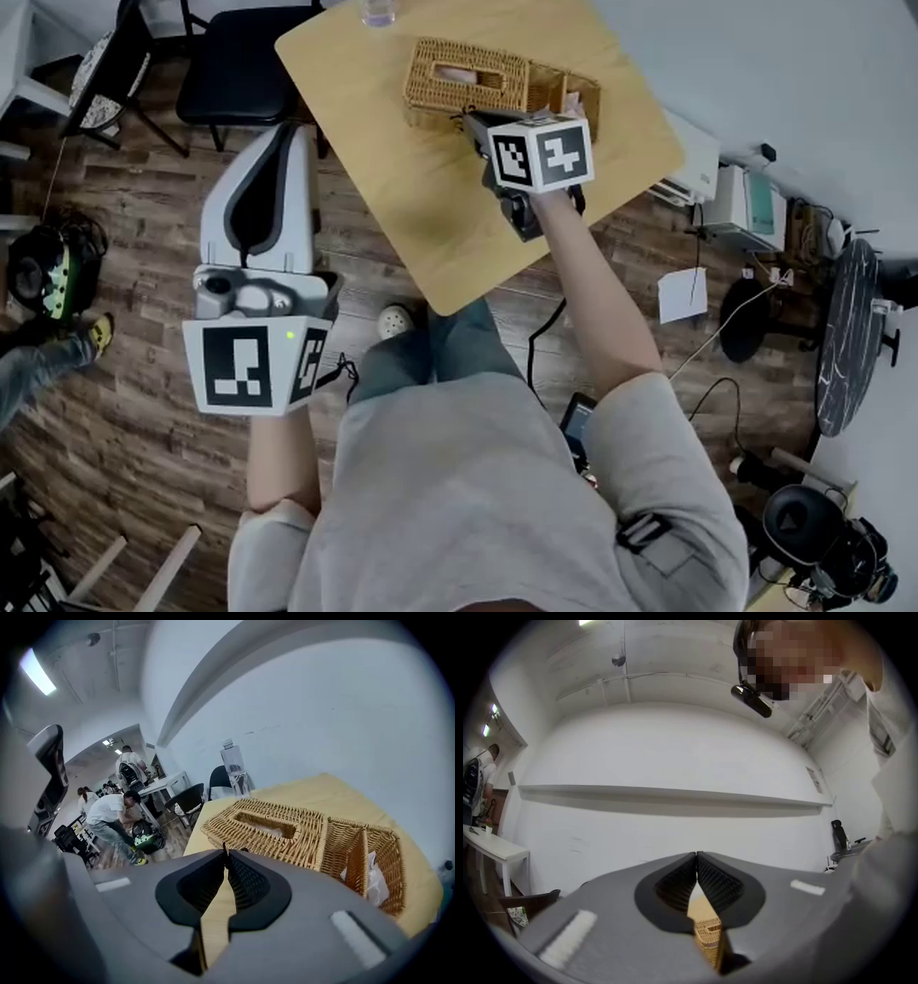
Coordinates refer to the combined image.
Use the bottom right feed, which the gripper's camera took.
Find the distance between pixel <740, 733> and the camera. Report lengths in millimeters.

Roughly 1195 mm

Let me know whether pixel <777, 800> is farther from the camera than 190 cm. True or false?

False

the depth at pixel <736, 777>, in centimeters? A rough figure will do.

Roughly 86 cm

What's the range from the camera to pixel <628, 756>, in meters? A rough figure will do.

Roughly 0.77 m

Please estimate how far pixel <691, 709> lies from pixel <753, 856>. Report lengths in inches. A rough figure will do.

Roughly 77 in

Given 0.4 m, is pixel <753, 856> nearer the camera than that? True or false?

False

